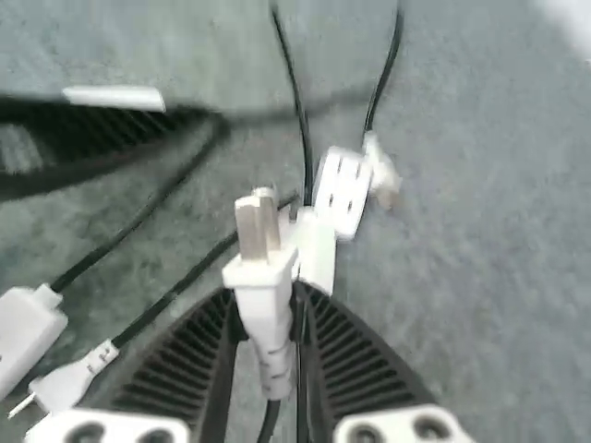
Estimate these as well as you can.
The white two-prong plug at pixel [260, 269] lies at roughly 10.6 cm from the camera.
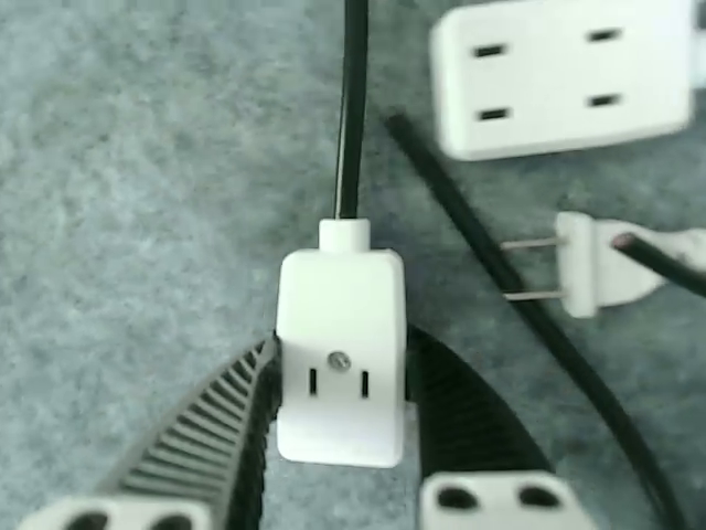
The wider socket at pixel [563, 76] lies at roughly 9.8 cm from the camera.
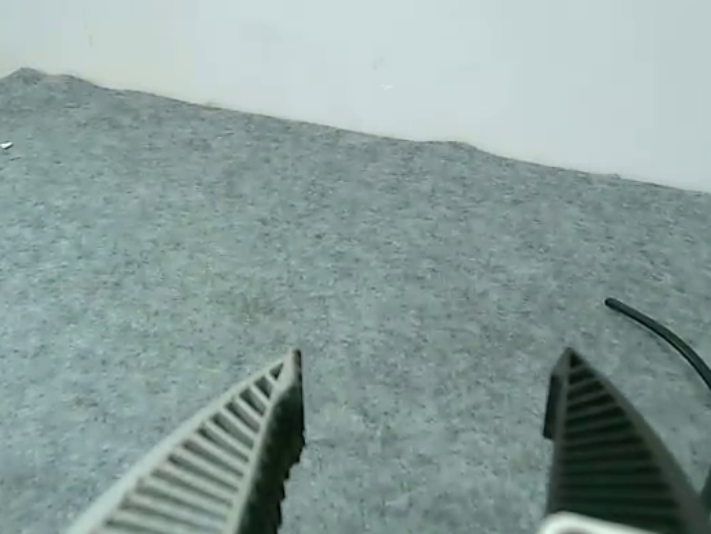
The surface at [681, 318] lies at roughly 30.6 cm from the camera.
